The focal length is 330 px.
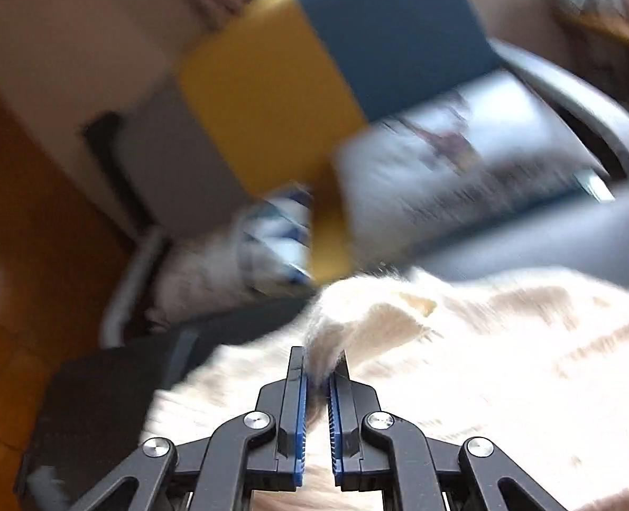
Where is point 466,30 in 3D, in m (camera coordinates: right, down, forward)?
(0.342, -0.511, 0.541)

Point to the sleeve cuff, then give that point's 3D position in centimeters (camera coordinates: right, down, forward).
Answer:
[368, 317], at (1.8, 2.1, 10.7)

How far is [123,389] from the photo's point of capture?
48.0 cm

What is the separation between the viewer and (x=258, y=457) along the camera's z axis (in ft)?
0.218

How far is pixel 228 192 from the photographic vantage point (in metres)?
0.906

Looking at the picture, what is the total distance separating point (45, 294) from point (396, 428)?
139.6 cm

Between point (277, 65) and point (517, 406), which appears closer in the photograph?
point (517, 406)

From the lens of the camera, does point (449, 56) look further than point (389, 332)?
Yes

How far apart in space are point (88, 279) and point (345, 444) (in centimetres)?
147.9

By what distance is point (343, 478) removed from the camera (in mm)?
63

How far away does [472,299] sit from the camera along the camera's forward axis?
0.792ft

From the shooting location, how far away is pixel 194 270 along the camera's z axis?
771mm

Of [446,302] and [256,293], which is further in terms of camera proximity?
[256,293]

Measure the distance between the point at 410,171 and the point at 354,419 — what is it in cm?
54.2

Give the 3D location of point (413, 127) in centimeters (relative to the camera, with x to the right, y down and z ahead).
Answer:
(19.5, -25.6, 58.9)

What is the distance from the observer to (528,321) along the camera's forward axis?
203 millimetres

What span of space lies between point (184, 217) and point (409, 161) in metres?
0.732

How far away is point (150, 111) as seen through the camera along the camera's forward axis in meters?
0.783
